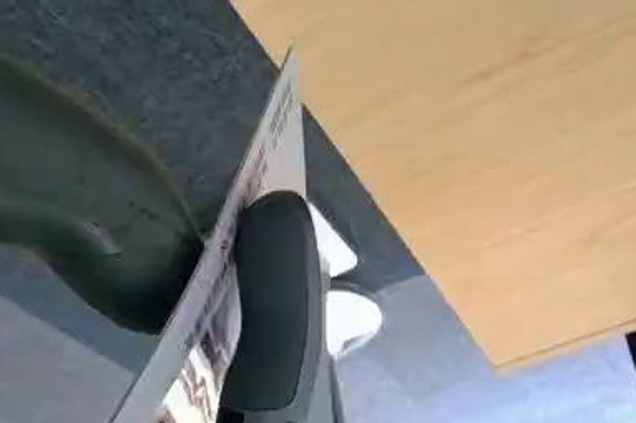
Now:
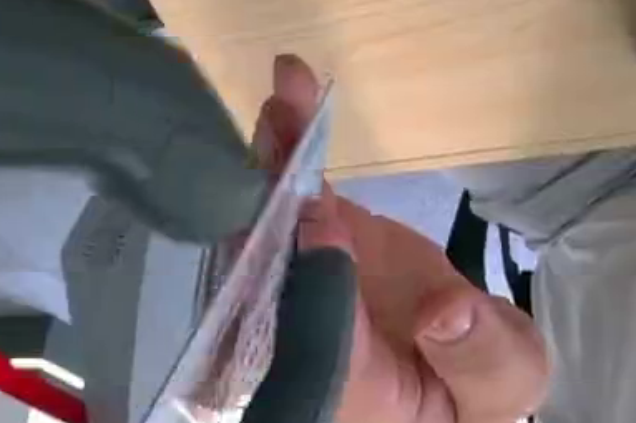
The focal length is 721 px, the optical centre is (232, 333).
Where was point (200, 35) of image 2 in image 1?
[456, 248]
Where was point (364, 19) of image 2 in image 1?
out of view
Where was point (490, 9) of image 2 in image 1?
out of view
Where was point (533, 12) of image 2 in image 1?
out of view
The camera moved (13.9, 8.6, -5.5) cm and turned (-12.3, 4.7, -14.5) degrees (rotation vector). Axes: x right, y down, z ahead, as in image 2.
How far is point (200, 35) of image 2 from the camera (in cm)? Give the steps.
Match in image 1: (456, 248)
Lens distortion: small
Without the rotation = (456, 248) rotated by (12.3, -4.7, 14.5) degrees = (435, 144)
Parallax in x = 435 - 200 = 235 px
Pixels from centre = 435 - 232 = 203 px
Depth = (focal length * move right - pixels from centre * move ahead) / parallax = (721 * 13.9 - 203 * (-5.5)) / 235 = (10021.9 - (-1116.5)) / 235 = 11138.4 / 235 = 47.4 cm
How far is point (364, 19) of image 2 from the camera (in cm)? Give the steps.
Match in image 1: out of view, so can't triangulate
Depth by eye ≈ 44.5 cm
